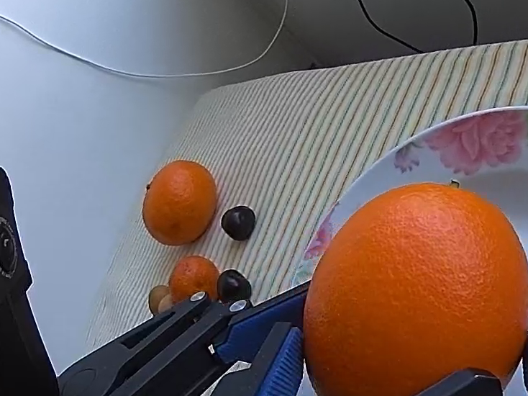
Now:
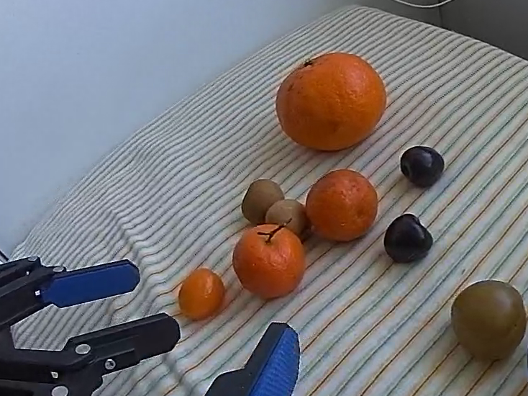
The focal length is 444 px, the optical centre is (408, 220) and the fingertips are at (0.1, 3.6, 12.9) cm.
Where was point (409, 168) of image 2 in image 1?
[228, 230]
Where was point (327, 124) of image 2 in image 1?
[172, 228]
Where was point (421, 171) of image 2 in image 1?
[236, 228]
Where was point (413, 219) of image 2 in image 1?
[229, 273]
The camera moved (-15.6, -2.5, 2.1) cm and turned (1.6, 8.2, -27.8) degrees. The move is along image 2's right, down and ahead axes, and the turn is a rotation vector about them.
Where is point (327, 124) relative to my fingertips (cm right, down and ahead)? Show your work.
Match in image 1: (172, 228)
Lens distortion: too large to triangulate
Depth ≈ 25.9 cm
Right of the camera ≈ -4.9 cm
Down from the camera ≈ -5.7 cm
From the fingertips = (right, down, depth) - fingertips = (-4.9, -5.7, 25.9) - (0.1, 3.6, 12.9) = (-5.0, -9.3, 13.0) cm
If I closed now, would that point be between the fingertips? no
